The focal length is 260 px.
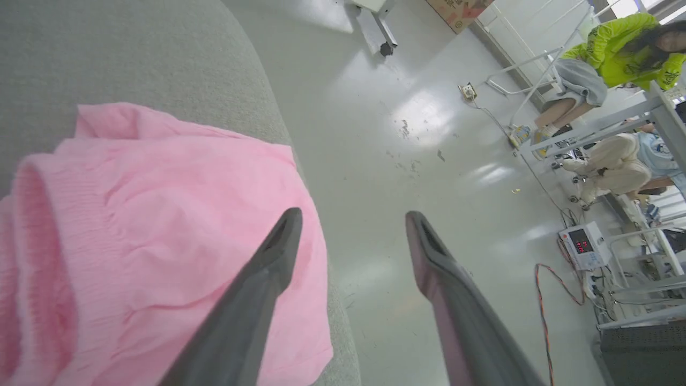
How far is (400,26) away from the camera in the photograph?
148.8 cm

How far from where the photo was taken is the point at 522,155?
1.777m

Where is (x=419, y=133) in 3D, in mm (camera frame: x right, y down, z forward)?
(335, -257, 1166)

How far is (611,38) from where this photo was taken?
1536mm

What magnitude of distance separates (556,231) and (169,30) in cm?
202.0

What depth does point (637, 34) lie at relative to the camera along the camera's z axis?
145.9 centimetres

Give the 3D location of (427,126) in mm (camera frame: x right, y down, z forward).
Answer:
(389, -302, 1226)

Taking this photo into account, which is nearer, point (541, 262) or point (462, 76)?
point (541, 262)

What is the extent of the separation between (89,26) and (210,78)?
0.083 meters

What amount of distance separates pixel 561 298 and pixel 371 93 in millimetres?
1401

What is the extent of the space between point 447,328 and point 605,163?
2.460 metres

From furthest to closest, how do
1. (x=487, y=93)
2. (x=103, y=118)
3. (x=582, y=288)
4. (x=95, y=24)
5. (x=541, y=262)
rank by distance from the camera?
(x=487, y=93)
(x=582, y=288)
(x=541, y=262)
(x=95, y=24)
(x=103, y=118)

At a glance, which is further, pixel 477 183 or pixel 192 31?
pixel 477 183

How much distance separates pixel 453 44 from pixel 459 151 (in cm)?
107.2

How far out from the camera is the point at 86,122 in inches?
5.95

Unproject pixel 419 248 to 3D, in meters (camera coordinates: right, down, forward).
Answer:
(0.026, 0.019, 0.091)

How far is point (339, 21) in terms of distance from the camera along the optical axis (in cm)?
113.5

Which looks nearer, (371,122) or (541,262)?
(371,122)

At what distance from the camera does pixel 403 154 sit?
1.041 m

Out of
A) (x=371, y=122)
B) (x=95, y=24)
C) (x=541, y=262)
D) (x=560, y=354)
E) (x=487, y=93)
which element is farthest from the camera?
(x=487, y=93)

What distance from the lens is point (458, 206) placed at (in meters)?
1.124

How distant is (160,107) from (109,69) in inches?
1.54

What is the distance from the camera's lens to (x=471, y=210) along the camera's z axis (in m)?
1.174
